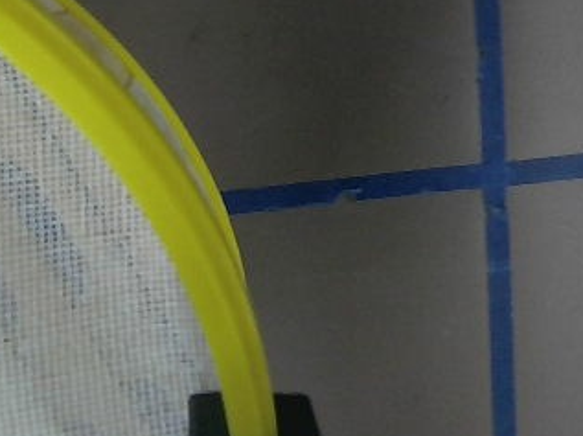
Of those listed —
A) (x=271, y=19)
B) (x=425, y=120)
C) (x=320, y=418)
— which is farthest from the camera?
(x=320, y=418)

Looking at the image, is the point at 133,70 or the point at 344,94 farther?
the point at 344,94

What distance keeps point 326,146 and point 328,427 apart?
11.9 centimetres

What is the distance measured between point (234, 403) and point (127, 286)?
3.5cm

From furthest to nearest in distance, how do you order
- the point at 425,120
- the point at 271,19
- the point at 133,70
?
the point at 425,120
the point at 271,19
the point at 133,70

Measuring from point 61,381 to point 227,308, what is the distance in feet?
0.162

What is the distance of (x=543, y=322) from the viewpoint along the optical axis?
1.211 ft

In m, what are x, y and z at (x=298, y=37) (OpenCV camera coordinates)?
(0.003, -0.069, 0.321)

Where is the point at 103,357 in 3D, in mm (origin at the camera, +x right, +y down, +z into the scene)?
(-36, 27, 162)

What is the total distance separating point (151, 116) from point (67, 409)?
6.6cm

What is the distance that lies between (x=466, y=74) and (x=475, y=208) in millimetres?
54

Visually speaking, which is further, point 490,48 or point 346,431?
point 346,431

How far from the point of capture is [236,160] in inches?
12.99

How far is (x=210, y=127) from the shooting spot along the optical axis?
325 millimetres

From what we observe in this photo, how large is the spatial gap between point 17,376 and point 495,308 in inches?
9.56

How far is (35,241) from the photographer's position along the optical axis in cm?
15.6

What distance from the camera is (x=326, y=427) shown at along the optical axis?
36.6cm

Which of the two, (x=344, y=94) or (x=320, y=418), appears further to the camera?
(x=320, y=418)

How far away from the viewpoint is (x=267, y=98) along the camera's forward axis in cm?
32.6

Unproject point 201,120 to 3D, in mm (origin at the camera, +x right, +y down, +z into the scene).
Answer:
(-34, -37, 323)

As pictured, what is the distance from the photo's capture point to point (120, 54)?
0.476 feet

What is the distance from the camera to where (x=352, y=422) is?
1.205 ft

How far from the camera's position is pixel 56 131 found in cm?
14.9
